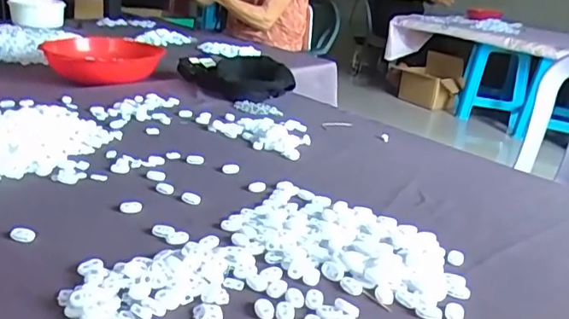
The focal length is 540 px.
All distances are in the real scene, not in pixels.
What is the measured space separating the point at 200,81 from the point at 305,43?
2.386 ft

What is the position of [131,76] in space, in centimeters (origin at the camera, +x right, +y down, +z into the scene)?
(-30.4, -16.5, 106.4)

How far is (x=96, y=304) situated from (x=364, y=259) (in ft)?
0.815

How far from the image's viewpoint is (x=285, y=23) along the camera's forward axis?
1681mm

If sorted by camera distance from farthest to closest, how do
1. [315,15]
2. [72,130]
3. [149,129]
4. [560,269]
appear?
[315,15]
[149,129]
[72,130]
[560,269]

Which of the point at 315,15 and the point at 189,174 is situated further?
the point at 315,15

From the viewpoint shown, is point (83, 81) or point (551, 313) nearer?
point (551, 313)

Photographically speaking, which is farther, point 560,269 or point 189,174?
point 189,174

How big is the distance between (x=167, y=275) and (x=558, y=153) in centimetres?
242.6

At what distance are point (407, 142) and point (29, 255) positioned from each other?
0.607 meters

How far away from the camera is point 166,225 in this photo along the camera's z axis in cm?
55.3

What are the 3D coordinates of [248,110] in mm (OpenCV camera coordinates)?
(-66, -89, 977)

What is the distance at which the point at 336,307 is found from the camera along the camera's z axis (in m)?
0.458

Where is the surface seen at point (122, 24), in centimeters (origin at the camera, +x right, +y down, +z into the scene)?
(-53.5, -44.8, 177.5)

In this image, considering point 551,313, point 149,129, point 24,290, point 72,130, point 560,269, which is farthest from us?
point 149,129

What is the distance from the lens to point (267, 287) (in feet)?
1.582

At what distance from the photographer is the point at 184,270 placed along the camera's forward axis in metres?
0.476

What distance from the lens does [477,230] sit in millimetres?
616

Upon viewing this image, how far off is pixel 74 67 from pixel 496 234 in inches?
32.01

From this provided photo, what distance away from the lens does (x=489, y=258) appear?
575 millimetres

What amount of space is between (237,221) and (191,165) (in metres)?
0.176

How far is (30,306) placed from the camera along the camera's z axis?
42.4 centimetres

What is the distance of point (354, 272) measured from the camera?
0.509 metres
